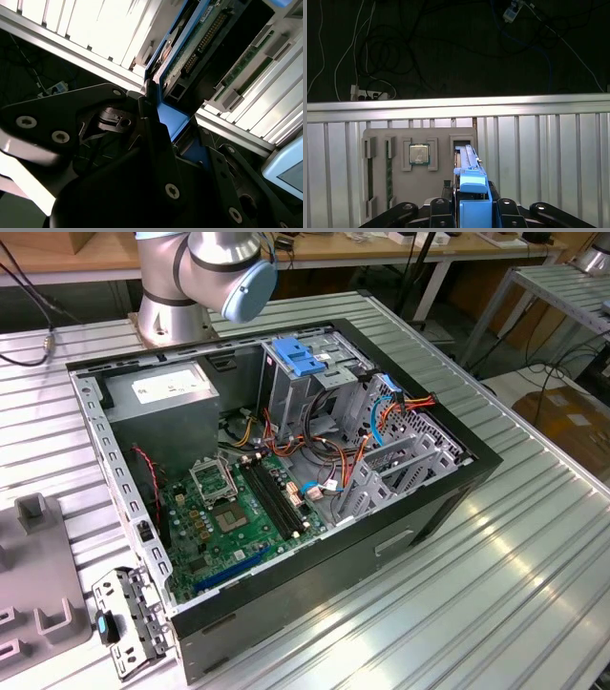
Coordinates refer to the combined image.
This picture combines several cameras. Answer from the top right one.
The distance from the camera to pixel (x=567, y=195) is 35.9 cm.
The camera is separated from the chip at (x=419, y=154) by 33.1 cm.
Of pixel (x=547, y=131) and pixel (x=418, y=63), the camera is farther from pixel (x=418, y=63).
Of pixel (x=315, y=71) and pixel (x=496, y=171), the one farther from the camera is pixel (x=315, y=71).
Seen from the camera, pixel (x=565, y=123) lies at a depth of 35.8 cm.
From the chip at (x=419, y=154) to pixel (x=565, y=123) it is 28.0 cm.
From where the picture was taken, pixel (x=381, y=185) is about 34.2 cm away.
